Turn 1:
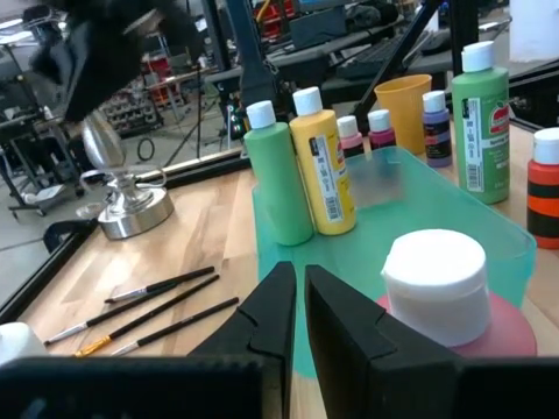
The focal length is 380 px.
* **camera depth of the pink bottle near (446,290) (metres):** 0.101
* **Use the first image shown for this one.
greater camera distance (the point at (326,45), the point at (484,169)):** point at (326,45)
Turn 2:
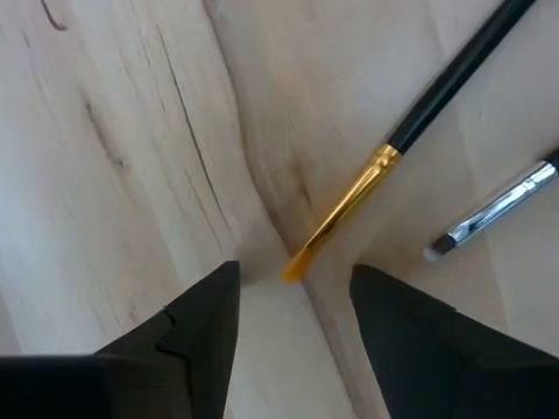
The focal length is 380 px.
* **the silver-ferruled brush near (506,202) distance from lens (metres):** 0.101
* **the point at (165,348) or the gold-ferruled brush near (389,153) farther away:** gold-ferruled brush near (389,153)
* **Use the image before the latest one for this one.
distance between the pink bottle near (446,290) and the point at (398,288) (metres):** 0.012
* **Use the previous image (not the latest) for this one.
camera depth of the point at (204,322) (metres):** 0.387
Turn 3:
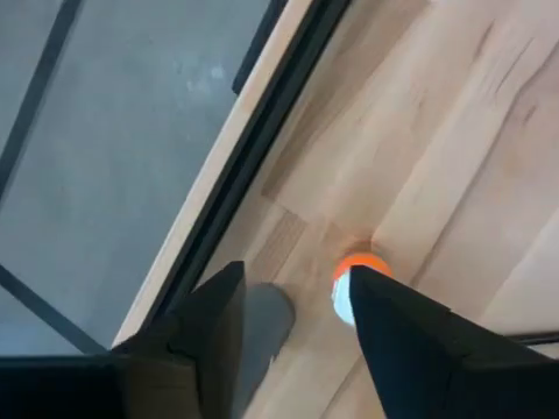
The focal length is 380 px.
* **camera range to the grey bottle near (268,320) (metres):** 0.240
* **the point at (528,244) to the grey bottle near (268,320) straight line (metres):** 0.176
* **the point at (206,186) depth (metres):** 0.285
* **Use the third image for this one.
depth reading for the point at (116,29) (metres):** 1.289
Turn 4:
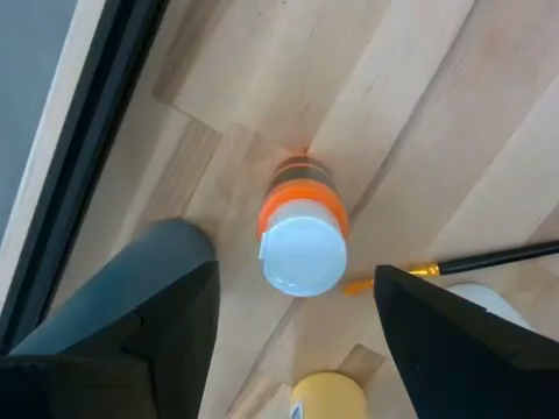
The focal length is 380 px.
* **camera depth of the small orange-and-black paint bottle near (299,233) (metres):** 0.113
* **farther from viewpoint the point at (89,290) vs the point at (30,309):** point at (30,309)
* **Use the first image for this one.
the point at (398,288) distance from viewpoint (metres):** 0.107
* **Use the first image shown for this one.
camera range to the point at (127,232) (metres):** 0.603
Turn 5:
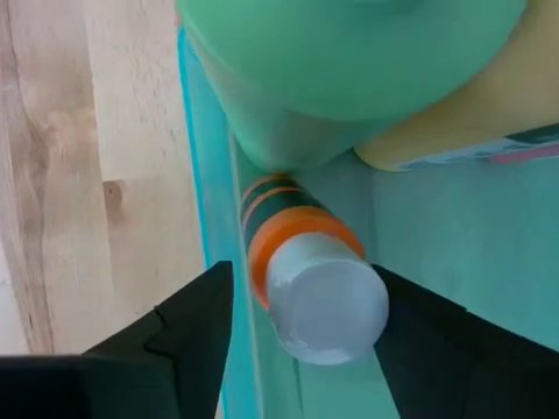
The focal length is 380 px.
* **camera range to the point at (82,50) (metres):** 0.178
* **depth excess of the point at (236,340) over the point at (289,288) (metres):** 0.109
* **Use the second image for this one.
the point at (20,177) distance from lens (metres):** 0.100
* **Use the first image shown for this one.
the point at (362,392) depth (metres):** 0.062
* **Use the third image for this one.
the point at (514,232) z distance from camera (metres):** 0.252
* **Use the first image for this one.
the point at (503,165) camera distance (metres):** 0.396
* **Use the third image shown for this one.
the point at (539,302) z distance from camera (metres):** 0.250
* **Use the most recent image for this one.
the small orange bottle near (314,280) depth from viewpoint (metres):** 0.075
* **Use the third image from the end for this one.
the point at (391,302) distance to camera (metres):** 0.080
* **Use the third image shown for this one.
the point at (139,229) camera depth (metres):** 1.298
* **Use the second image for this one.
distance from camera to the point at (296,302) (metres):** 0.108
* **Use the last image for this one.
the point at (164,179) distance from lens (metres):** 0.181
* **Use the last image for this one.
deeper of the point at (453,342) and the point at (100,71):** point at (100,71)
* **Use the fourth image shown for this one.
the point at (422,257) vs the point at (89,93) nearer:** point at (89,93)
